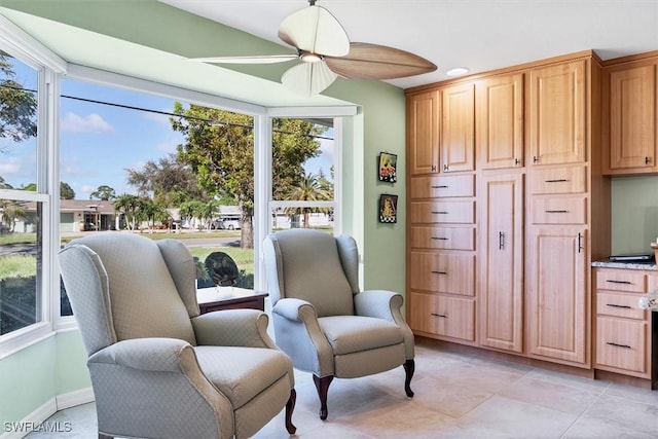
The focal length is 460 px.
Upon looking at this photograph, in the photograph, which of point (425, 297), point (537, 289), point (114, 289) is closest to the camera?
point (114, 289)

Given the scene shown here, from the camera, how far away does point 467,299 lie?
389 centimetres

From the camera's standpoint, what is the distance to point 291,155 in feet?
13.0

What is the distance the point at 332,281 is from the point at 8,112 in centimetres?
216

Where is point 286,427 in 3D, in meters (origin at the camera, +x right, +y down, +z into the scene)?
(-0.23, 1.10, 2.44)

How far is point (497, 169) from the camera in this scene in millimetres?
3738

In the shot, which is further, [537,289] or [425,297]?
[425,297]

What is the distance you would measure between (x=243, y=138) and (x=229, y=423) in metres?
2.46

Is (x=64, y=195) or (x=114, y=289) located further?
(x=64, y=195)

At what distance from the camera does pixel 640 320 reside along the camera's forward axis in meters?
3.09

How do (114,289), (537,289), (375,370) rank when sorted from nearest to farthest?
(114,289)
(375,370)
(537,289)

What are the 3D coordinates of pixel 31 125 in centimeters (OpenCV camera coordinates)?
(-168, -53, 259)

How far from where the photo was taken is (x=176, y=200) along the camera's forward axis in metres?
3.42

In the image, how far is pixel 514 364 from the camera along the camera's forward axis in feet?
12.0

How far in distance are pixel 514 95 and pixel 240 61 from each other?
7.90 ft

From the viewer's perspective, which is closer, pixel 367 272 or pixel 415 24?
pixel 415 24

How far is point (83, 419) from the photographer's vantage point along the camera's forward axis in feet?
8.36

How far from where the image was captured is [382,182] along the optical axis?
4.11 m

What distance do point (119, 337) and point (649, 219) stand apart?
3.68 m

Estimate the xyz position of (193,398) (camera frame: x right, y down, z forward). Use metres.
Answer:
(-0.53, 0.70, 1.81)

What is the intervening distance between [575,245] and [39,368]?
3.52 m

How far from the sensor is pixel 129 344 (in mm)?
1906

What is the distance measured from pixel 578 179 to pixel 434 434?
2.07 metres
